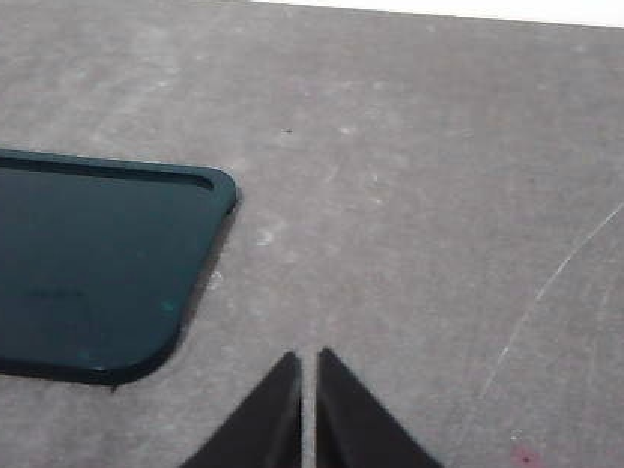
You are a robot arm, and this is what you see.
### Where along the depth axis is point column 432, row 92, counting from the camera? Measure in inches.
Roughly 20.6 inches

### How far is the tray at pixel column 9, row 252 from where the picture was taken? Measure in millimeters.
Roughly 335 millimeters

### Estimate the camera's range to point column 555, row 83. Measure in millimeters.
Roughly 546 millimeters

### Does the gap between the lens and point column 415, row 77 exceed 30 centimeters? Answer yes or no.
Yes

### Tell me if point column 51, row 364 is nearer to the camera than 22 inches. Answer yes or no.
Yes

